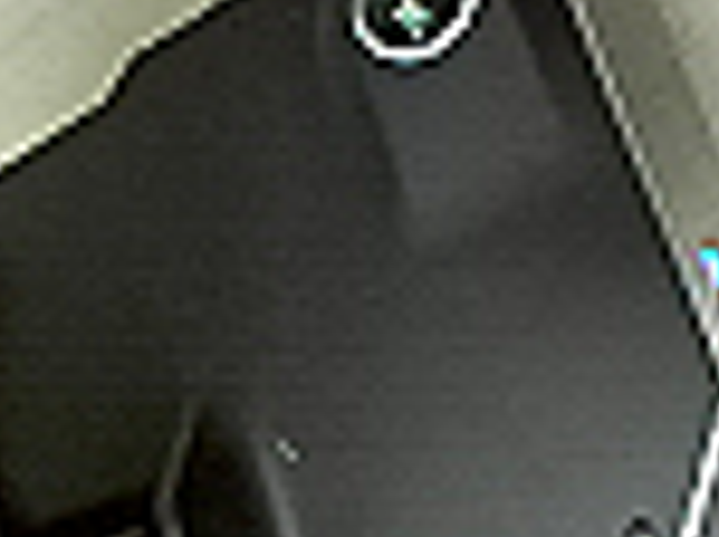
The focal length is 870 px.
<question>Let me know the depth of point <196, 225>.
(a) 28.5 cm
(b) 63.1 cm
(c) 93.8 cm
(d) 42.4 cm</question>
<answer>(d) 42.4 cm</answer>
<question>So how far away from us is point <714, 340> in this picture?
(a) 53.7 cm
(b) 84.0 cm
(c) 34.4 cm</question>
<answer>(c) 34.4 cm</answer>
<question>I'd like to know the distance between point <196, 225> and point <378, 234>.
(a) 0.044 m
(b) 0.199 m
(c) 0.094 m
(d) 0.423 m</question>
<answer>(c) 0.094 m</answer>
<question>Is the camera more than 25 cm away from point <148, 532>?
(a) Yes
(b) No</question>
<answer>(a) Yes</answer>
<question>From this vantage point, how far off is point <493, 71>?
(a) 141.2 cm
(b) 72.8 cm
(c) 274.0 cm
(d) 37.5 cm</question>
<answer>(d) 37.5 cm</answer>
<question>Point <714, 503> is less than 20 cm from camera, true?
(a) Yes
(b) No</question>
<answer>(b) No</answer>
